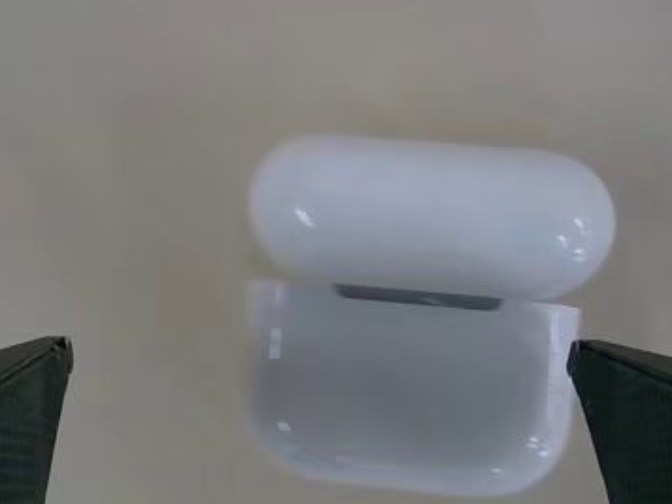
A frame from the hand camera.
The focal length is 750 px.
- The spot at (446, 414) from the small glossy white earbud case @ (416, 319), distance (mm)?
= 13
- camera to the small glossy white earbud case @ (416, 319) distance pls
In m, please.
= 0.102
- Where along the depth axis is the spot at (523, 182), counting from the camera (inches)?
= 3.8
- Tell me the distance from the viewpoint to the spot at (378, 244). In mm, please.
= 96
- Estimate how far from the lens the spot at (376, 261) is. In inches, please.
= 3.8
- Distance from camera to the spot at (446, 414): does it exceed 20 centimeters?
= No
